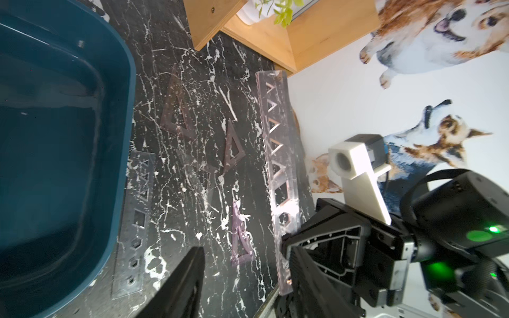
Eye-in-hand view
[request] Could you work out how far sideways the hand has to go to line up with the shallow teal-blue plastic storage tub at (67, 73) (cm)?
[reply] left: 20 centimeters
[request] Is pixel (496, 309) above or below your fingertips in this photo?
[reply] below
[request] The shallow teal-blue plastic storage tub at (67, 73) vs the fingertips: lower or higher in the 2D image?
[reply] higher
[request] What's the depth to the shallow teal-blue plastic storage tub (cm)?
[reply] 20 centimeters
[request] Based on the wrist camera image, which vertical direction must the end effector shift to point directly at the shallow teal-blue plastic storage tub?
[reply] up
